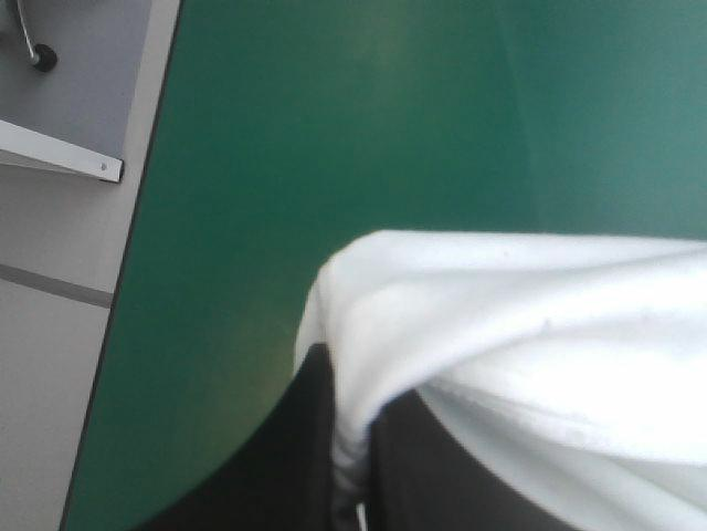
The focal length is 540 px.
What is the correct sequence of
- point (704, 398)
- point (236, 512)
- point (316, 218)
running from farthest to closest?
point (316, 218) > point (704, 398) > point (236, 512)

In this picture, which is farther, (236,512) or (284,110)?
(284,110)

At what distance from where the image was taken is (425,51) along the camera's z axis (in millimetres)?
209

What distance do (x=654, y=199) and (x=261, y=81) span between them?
0.505ft

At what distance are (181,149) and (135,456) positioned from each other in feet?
0.417

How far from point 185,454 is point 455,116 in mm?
165

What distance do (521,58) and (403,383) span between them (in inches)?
5.71

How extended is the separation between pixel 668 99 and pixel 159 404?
21.6 centimetres

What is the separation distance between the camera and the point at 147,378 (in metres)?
0.224

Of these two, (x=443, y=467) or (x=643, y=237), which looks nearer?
(x=443, y=467)

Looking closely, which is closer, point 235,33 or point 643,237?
point 643,237

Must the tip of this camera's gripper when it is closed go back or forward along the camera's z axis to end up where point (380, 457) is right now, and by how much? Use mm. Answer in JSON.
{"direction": "back", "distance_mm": 45}

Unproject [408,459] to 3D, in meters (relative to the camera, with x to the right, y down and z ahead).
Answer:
(0.008, 0.030, 0.074)

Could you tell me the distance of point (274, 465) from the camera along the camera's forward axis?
0.237ft

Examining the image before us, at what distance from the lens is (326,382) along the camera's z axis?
0.317 feet

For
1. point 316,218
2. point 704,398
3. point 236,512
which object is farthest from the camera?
point 316,218

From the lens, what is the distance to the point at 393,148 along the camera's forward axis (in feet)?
0.679

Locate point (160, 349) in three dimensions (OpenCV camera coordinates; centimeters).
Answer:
(-7.7, 4.5, 22.4)

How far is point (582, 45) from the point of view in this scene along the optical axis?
0.192m

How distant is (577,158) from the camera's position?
0.187 metres

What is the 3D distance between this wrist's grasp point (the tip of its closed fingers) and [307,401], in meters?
0.031

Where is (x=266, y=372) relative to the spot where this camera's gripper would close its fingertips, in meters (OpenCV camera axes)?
(-0.033, 0.020, 0.090)

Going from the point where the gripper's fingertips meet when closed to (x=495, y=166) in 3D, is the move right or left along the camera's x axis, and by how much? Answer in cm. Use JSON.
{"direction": "right", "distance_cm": 5.0}

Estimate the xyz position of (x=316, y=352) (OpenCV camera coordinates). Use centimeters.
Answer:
(-0.7, 2.3, 11.0)

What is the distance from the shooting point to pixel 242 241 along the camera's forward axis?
221 mm

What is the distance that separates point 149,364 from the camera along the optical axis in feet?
0.737

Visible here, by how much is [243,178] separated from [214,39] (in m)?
0.065
